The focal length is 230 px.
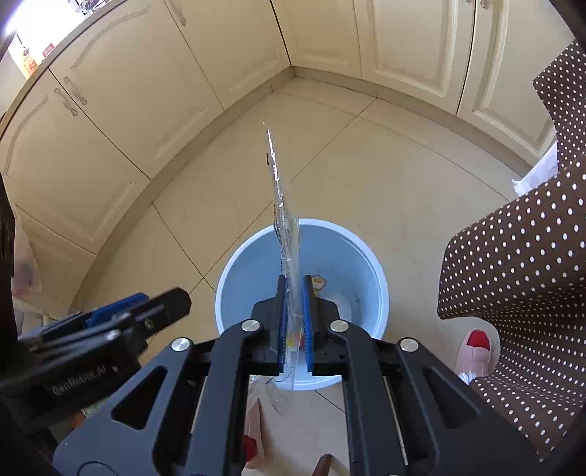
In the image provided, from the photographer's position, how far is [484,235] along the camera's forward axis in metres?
0.162

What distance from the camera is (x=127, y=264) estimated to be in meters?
0.731

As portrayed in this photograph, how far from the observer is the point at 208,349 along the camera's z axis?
0.069 meters

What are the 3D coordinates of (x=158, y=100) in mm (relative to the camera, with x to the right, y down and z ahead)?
(-490, -447, 609)

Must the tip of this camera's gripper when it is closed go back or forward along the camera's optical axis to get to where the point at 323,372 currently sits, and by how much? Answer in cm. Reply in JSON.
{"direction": "back", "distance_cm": 6.6}

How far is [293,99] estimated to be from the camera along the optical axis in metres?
0.918

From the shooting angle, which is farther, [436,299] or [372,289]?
[436,299]

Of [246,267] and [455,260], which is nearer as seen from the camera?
[455,260]

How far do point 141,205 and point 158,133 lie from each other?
31.7 centimetres

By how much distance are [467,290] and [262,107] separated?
103.9cm

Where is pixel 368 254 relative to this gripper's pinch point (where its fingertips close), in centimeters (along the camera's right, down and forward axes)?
(9.6, 0.2, 15.8)

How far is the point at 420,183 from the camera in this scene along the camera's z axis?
59.6 cm

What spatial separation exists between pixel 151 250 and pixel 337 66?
1.061 meters

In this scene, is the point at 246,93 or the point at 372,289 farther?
the point at 246,93

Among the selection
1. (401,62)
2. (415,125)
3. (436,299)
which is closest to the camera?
(436,299)

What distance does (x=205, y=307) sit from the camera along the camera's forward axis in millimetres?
579

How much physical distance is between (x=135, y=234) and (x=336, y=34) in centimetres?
115.4

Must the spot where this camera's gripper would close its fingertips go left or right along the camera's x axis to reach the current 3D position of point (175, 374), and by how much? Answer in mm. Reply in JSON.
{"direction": "left", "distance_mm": 36}

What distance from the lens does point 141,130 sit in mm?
625

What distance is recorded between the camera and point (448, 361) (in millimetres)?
371

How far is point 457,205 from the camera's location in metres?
0.535

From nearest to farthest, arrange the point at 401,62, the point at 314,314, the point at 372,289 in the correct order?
the point at 314,314
the point at 372,289
the point at 401,62

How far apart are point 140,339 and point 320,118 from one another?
0.895m

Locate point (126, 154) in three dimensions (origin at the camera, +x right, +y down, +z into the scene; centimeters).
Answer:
(-61.7, -25.9, 62.7)

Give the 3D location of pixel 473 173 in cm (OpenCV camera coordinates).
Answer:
(59.3, -17.4, 56.2)

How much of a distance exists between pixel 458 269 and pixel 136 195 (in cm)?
100.5

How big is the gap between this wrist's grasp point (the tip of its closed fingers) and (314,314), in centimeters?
4.6
